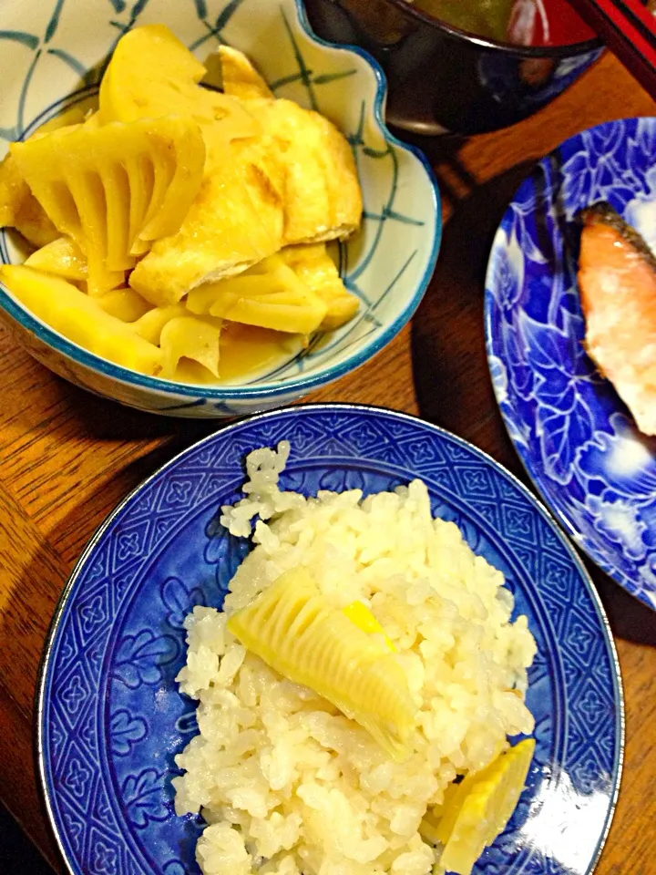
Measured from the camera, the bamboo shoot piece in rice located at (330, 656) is 0.285 meters away.
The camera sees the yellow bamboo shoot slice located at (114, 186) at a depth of 0.289 meters.
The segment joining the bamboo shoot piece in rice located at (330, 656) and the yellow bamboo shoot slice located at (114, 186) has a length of 0.127 meters.
